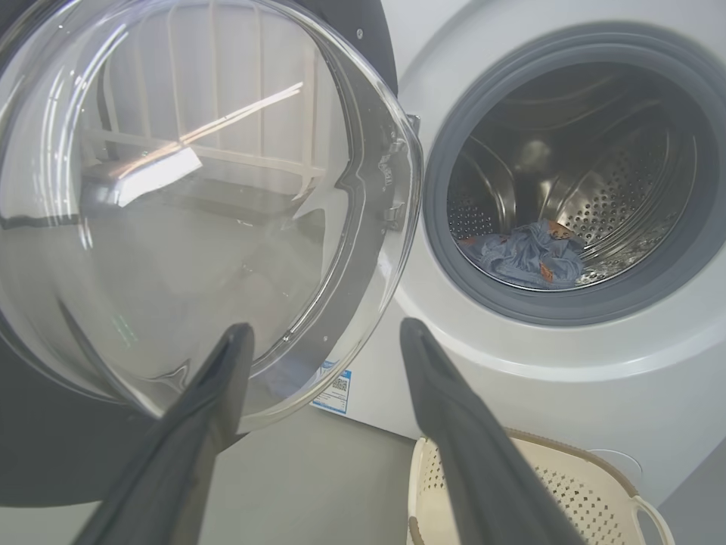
the point at (78, 51) camera distance - 0.151m
the point at (246, 498) camera distance - 0.544m
the point at (553, 184) camera distance - 0.729m
the point at (693, 119) camera distance - 0.384m
the point at (401, 456) camera distance - 0.642m
